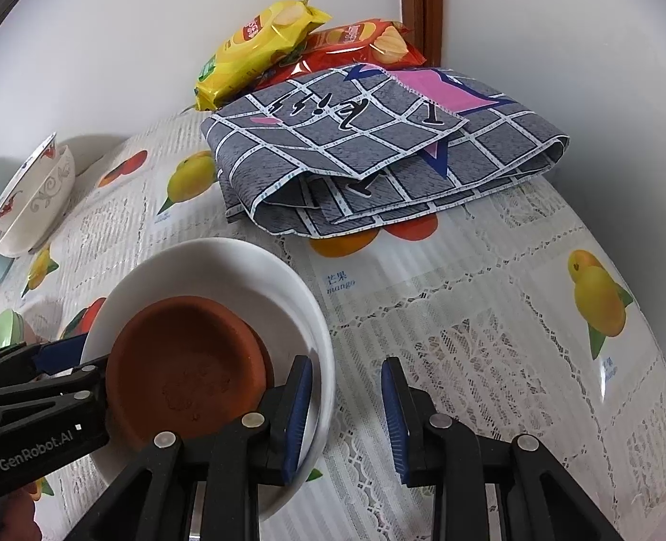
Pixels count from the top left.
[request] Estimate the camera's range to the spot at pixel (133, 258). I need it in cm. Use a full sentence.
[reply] The camera sees the spot at pixel (133, 258) at a depth of 20.5cm.
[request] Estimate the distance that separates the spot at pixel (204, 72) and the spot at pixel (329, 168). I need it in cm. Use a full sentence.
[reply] Taking depth into account, the spot at pixel (204, 72) and the spot at pixel (329, 168) are 27.0cm apart.
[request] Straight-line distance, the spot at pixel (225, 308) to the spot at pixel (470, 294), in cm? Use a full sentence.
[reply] Measured point to point, the spot at pixel (225, 308) and the spot at pixel (470, 294) are 12.7cm apart.
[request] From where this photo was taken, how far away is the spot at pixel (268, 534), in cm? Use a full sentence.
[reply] The distance from the camera to the spot at pixel (268, 534) is 9.7cm.
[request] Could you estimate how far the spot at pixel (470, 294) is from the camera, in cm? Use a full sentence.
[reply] The spot at pixel (470, 294) has a depth from the camera of 15.1cm.
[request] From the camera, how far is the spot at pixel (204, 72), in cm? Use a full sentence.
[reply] The depth of the spot at pixel (204, 72) is 27.3cm.
